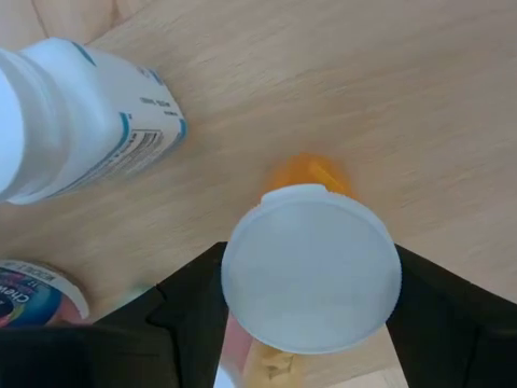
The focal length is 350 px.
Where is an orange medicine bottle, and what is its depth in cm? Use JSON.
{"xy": [305, 171], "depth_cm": 14.4}
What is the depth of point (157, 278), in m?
0.174
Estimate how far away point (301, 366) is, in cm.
17.0
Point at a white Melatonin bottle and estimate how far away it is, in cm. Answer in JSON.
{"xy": [39, 119], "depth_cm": 7.9}
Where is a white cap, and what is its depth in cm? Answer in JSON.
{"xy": [310, 282], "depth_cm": 8.3}
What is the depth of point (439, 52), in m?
0.138
